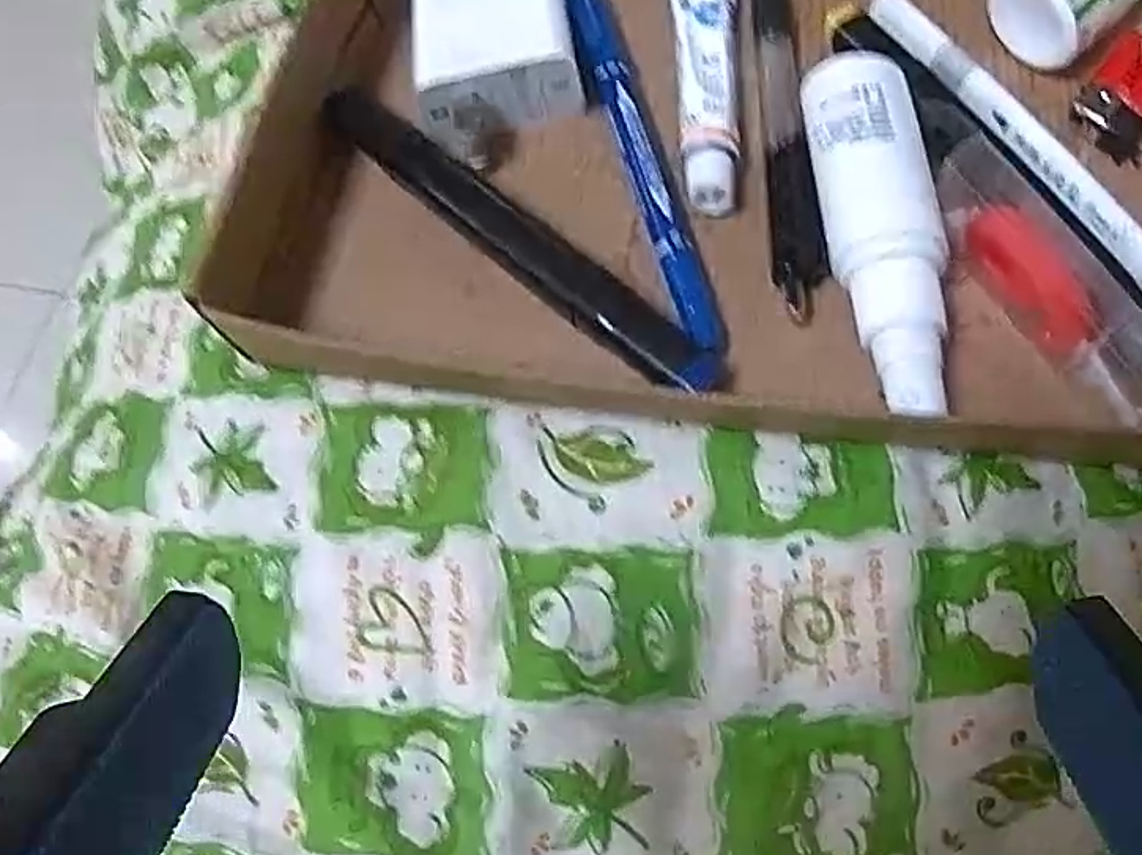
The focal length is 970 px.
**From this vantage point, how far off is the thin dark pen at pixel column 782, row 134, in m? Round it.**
0.26 m

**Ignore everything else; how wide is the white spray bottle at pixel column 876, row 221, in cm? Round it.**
3 cm

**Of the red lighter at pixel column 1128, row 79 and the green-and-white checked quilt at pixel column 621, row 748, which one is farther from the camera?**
The red lighter

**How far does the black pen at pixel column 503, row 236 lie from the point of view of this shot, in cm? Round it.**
25 cm

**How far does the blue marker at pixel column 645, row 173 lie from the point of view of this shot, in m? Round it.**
0.26 m

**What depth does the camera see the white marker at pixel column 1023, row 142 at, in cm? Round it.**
25 cm

